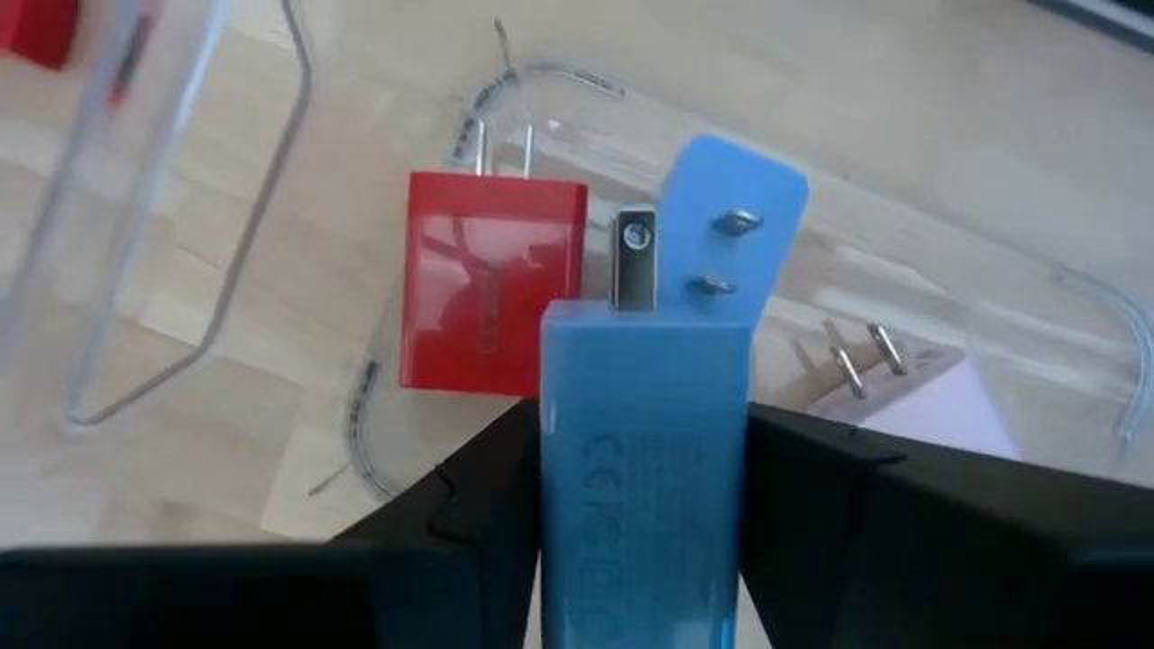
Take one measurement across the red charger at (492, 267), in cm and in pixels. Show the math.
Real size ≈ 5.3 cm
Opposite edges: (484, 391), (499, 177)
Size in pixels = sqrt((499 - 484)^2 + (391 - 177)^2) = 215 px
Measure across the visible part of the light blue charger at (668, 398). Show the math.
Real size ≈ 2.9 cm
Opposite edges: (541, 377), (745, 411)
Size in pixels = sqrt((745 - 541)^2 + (411 - 377)^2) = 207 px
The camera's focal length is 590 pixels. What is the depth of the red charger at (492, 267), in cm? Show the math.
Depth = focal length * real size / size in pixels = 590 * 5.3 / 215 = 14.5 cm
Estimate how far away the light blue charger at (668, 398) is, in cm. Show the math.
Depth = focal length * real size / size in pixels = 590 * 2.9 / 207 = 8.3 cm
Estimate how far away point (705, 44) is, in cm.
17.8
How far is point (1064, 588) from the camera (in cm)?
3.7
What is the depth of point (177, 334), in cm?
17.7
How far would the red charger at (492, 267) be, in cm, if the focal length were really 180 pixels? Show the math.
Depth = focal length * real size / size in pixels = 180 * 5.3 / 215 = 4.4 cm
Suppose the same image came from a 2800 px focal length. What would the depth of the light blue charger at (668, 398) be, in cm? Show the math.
Depth = focal length * real size / size in pixels = 2800 * 2.9 / 207 = 39.2 cm
